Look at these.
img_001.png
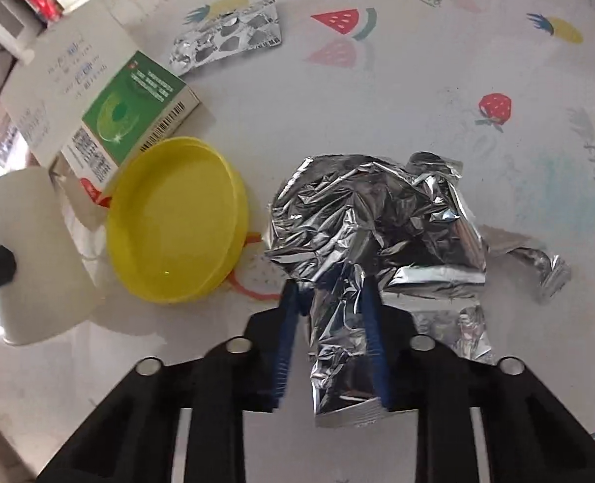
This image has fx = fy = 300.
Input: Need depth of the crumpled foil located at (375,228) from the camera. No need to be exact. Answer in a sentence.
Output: It's about 0.11 meters away.
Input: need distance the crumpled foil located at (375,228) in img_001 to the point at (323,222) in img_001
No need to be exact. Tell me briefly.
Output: approx 0.02 meters
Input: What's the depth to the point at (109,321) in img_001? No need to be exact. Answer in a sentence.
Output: It's roughly 0.16 meters from the lens.
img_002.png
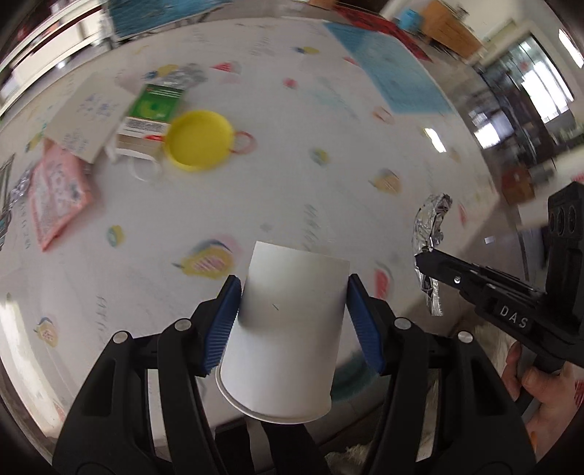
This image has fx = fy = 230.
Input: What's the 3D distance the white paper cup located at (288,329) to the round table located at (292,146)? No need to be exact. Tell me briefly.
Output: ~0.23 meters
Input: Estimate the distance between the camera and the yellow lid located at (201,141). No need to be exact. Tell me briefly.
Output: 0.24 meters from the camera.
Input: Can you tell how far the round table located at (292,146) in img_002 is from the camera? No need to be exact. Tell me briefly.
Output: Estimated at 0.27 meters.
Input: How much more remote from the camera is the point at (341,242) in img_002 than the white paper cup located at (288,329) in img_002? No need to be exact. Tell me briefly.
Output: Looks like 0.16 meters.
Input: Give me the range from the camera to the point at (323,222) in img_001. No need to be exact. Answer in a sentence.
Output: It's roughly 0.12 meters from the lens.
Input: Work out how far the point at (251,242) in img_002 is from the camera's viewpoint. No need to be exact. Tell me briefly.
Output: Approximately 0.23 meters.
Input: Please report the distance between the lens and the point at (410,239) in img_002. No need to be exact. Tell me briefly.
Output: Maybe 0.30 meters.
